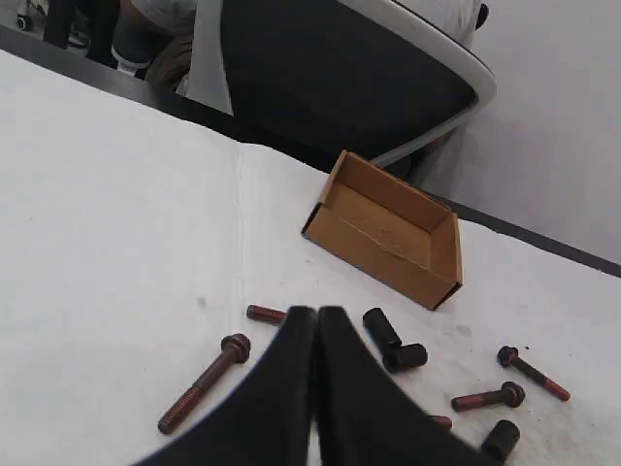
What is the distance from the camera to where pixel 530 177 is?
120.9cm

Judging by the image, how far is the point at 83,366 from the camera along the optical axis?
259 mm

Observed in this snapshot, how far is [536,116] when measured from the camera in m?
1.248

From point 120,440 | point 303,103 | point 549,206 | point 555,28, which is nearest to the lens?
point 120,440

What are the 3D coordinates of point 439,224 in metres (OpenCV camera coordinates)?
(0.154, 0.015, 0.580)

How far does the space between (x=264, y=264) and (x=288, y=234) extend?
57 mm

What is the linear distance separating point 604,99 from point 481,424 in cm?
96.5

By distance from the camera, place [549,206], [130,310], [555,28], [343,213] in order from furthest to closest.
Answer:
[555,28], [549,206], [343,213], [130,310]

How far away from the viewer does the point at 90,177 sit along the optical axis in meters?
0.380

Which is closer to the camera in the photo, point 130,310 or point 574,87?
point 130,310

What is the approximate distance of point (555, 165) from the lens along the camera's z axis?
1146mm

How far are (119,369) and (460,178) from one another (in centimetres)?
133.9

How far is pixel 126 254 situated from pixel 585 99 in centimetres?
112.9

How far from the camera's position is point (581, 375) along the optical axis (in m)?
0.495

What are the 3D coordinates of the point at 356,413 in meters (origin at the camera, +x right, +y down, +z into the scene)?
(0.007, 0.030, 0.072)

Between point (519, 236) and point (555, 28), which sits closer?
point (519, 236)

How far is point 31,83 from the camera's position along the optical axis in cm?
44.3

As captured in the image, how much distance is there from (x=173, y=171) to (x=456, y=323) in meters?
0.303

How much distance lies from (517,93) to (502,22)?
0.213 m

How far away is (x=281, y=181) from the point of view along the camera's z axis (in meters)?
0.519

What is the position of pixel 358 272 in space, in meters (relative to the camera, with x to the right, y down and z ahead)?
(0.044, 0.056, 0.451)

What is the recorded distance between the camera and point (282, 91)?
0.692 metres

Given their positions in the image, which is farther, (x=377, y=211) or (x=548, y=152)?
(x=548, y=152)
